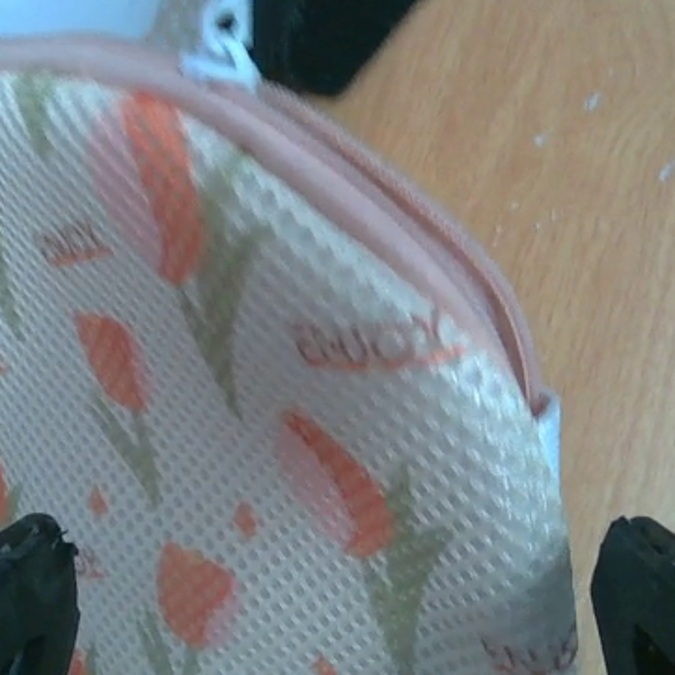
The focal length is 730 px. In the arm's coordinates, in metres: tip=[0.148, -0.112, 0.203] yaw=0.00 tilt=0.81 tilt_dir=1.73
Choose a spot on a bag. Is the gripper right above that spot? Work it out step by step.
Bag: pixel (222, 349)
Where the gripper would land: (350, 557)
Gap right in the picture ≈ -0.017 m
Gap up in the picture ≈ 0.028 m
Picture right, in the arm's axes = (cos(yaw), sin(yaw)) = (cos(0.00), sin(0.00)) = (1.000, 0.000)
Picture up, in the arm's axes = (-sin(yaw), cos(yaw)) = (0.000, 1.000)
Move = gap right * picture right + gap up * picture up = -0.017 * (1.000, 0.000) + 0.028 * (0.000, 1.000) = (-0.017, 0.028) m
Target = tip + move = (0.148, -0.112) + (-0.017, 0.028) = (0.131, -0.084) m
Length of the move = sqrt((-0.017)^2 + 0.028^2) = 0.033 m
Lined up (within 0.02 m)? 0.033 >= 0.02, so no
